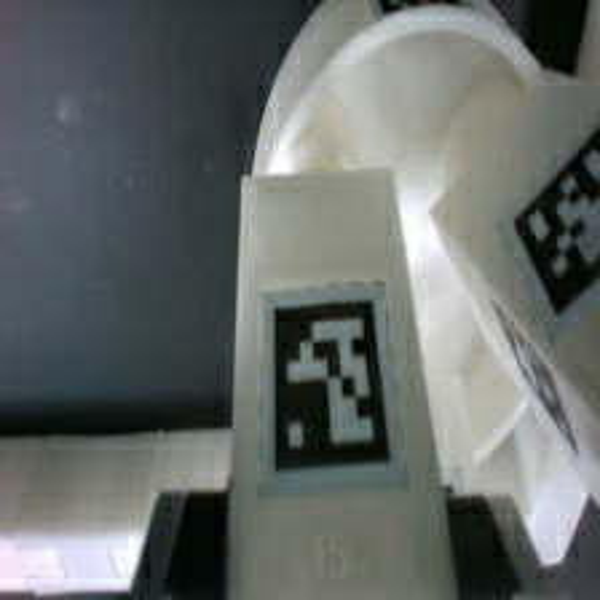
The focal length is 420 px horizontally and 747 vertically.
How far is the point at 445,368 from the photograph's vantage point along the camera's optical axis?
17.0cm

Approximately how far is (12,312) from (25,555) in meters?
0.053

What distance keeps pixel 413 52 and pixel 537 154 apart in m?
0.044

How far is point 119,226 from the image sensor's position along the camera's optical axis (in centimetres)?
15.5

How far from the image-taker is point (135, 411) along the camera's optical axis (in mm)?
184

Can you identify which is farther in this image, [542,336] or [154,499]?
[154,499]

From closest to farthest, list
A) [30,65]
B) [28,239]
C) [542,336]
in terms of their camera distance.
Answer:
[542,336], [30,65], [28,239]

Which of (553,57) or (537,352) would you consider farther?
(553,57)

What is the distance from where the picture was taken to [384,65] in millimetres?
133

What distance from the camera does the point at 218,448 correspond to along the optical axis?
7.06 inches

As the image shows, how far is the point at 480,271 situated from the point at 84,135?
127 mm

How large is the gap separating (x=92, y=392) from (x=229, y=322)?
62 mm

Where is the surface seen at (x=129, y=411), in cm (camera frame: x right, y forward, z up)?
(-7.5, 18.4, -2.8)

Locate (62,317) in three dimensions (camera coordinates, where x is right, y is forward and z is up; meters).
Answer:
(-0.095, 0.167, -0.005)

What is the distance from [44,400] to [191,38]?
0.112 meters

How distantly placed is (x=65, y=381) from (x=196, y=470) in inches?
2.32

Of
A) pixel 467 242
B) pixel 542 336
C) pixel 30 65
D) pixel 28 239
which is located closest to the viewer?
pixel 542 336

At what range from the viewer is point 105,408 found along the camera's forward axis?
0.183 meters

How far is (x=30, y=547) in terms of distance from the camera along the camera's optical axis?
16.1 cm

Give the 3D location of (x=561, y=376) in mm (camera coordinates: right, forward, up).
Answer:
(47, 78, -8)

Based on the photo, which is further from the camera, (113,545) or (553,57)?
(113,545)

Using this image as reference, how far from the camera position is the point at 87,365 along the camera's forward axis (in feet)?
0.574

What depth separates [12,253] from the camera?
15.7 cm
